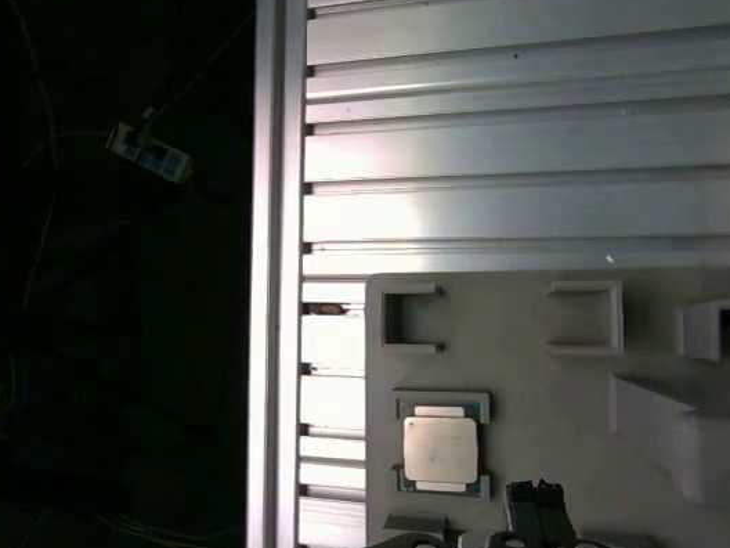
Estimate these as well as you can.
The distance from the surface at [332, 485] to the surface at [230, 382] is 873 millimetres.
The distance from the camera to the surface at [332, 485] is 347 millimetres.
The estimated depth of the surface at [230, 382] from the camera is 1170 millimetres.
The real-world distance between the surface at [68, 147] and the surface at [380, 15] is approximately 1182 millimetres.
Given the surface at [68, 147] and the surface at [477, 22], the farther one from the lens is the surface at [68, 147].
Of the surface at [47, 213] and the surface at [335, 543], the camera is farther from the surface at [47, 213].
